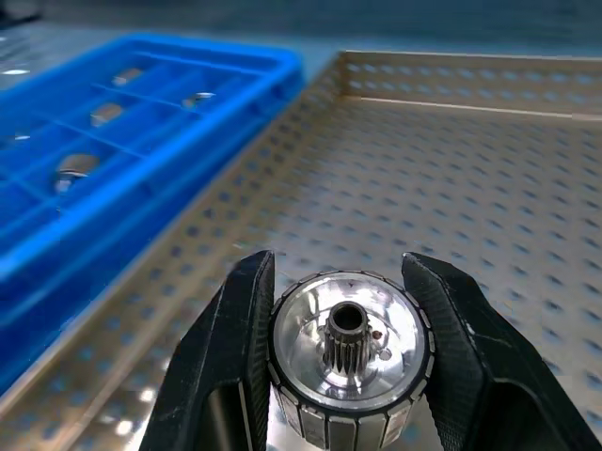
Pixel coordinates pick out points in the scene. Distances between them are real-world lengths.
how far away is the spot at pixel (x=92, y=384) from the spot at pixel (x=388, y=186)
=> 7.6 in
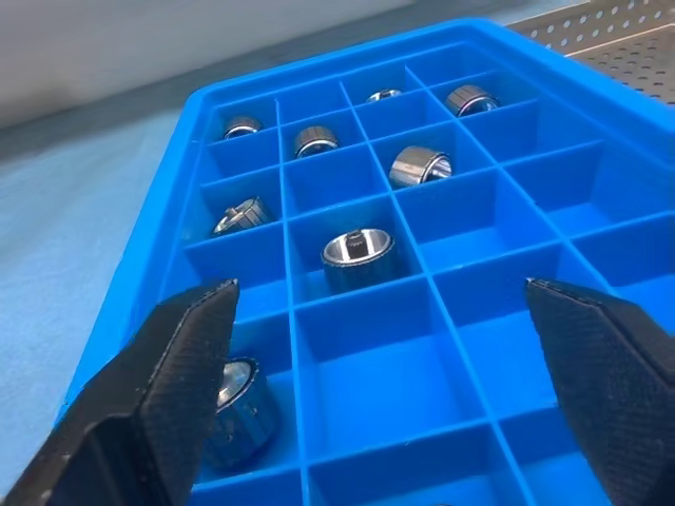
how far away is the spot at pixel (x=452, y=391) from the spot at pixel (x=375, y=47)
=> 10.4 in
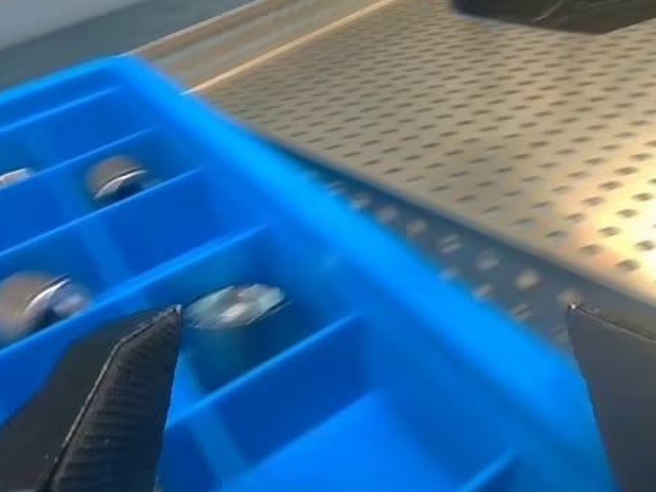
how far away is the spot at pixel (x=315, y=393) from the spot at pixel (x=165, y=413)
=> 2.8 in
